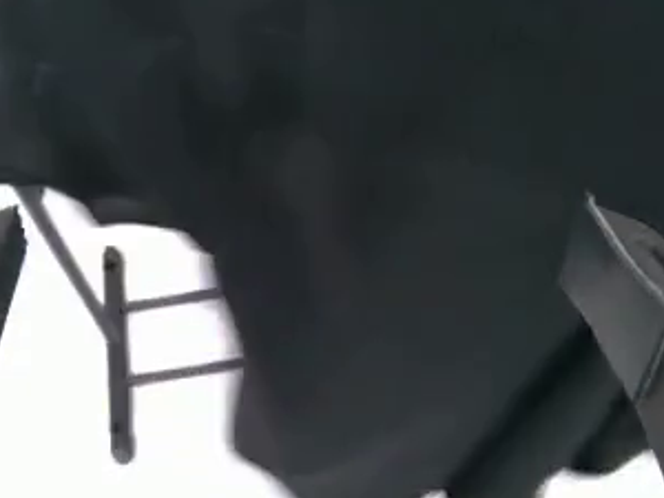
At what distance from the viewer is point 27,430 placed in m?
1.15

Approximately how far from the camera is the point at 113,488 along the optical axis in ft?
3.66

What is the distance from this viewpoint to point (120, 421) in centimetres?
115.3

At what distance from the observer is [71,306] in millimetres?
1263

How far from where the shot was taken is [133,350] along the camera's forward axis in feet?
4.04

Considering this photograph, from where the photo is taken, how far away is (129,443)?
1143 millimetres

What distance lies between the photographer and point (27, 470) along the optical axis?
43.88 inches
